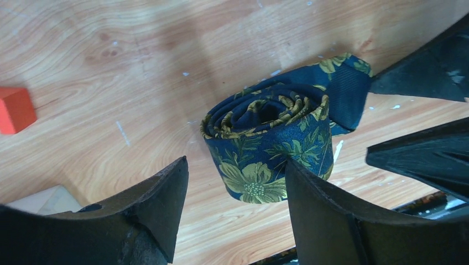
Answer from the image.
**If the robot's other arm moved the red block @ <15, 109> into line with this gripper, toward which side of the image would it move it?**
Right.

**If the red block @ <15, 109> were picked up and set down at the roll @ <270, 144>, which way would it have moved across the image: left or right?**
Right.

